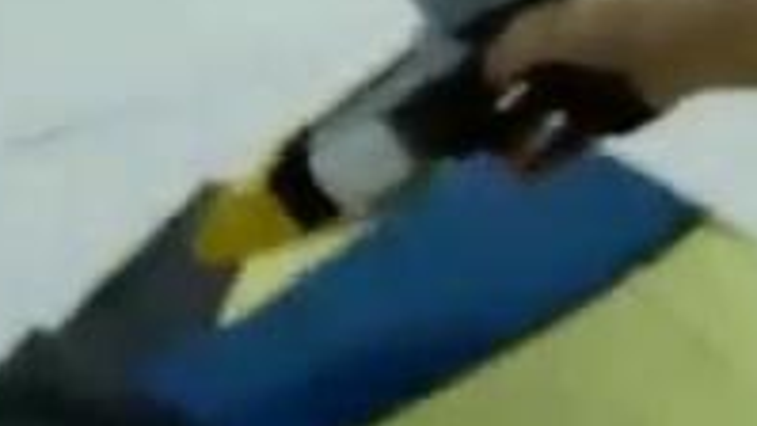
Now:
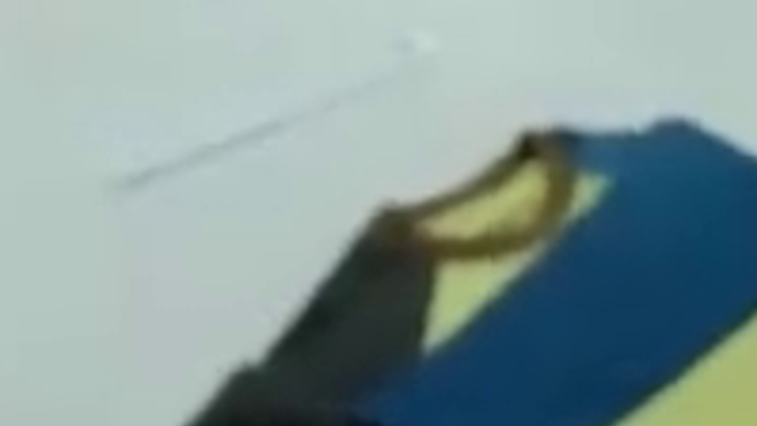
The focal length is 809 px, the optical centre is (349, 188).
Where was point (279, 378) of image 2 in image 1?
[72, 342]
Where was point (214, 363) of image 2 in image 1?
[21, 322]
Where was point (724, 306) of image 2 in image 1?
[544, 297]
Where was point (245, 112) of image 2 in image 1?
[103, 91]
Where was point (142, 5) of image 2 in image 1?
out of view
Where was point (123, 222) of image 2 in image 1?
out of view
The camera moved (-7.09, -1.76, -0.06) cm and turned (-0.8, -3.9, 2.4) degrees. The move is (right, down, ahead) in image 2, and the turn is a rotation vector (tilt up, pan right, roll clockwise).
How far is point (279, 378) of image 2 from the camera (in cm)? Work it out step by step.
In image 1: (72, 342)
Lens distortion: too large to triangulate
Estimated depth: about 38.1 cm
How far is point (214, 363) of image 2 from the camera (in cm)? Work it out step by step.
In image 1: (21, 322)
Lens distortion: too large to triangulate
Estimated depth: about 40.2 cm
